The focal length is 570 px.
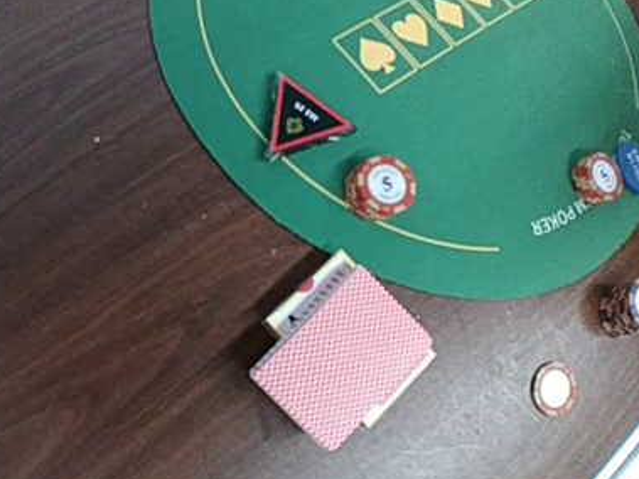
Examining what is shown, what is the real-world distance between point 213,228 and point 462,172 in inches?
7.35

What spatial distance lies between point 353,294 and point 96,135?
0.649 ft

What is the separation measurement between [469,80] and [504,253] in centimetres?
14.2

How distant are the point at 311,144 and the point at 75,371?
21.3 centimetres

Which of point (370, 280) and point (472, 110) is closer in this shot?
point (370, 280)

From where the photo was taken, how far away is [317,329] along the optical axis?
319mm

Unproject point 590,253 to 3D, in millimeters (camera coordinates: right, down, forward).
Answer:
(219, 9, 423)

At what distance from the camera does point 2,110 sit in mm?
344

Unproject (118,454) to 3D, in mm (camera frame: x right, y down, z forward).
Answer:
(-119, 129, 308)

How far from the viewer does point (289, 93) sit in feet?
1.25

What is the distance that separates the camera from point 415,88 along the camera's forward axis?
16.53 inches

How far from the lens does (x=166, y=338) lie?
33.3cm

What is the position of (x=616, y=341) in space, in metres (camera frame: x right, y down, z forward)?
(0.241, 0.078, 0.412)

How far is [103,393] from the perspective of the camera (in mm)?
315

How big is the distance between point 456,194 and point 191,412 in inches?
9.31

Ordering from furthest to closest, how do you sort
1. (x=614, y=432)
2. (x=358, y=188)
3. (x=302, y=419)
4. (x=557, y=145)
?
1. (x=557, y=145)
2. (x=614, y=432)
3. (x=358, y=188)
4. (x=302, y=419)

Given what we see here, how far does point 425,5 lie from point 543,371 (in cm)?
30.5

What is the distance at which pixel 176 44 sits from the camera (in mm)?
384

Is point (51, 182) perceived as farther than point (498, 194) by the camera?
No

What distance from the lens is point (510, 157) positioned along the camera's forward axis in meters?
0.42

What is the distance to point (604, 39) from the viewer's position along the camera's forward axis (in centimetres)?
49.7

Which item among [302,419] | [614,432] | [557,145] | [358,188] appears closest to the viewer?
[302,419]
